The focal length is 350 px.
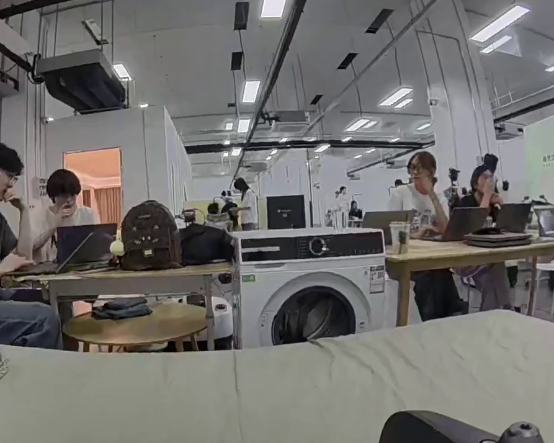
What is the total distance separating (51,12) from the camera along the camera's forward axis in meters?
4.73

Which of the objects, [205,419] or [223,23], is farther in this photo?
[223,23]

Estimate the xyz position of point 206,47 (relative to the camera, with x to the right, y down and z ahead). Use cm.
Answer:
(-134.4, -381.2, 704.2)

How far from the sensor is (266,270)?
51.26 inches

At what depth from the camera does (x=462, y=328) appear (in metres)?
0.96

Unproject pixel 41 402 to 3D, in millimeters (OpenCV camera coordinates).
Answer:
(-423, 347, 498)

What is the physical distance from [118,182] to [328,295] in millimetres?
5511

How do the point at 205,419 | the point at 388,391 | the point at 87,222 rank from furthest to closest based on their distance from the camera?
the point at 87,222 > the point at 388,391 > the point at 205,419

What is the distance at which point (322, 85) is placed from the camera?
8.77 meters

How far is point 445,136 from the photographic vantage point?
6.33 m

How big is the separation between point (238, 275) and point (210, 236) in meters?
0.23

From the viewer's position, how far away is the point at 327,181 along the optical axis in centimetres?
846.1

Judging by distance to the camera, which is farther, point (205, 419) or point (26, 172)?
point (26, 172)

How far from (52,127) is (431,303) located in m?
6.50

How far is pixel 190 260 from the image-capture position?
1.41 m

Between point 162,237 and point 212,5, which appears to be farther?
point 212,5

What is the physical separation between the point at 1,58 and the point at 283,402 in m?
6.51

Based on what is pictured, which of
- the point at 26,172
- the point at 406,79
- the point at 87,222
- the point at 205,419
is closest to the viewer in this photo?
the point at 205,419

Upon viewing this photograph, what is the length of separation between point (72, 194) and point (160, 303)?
83.8 cm

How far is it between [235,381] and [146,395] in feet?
0.62

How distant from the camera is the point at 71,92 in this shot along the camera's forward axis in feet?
15.30

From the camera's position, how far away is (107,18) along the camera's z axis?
5.41 m

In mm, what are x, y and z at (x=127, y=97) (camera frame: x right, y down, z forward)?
(-2784, -2477, 6181)
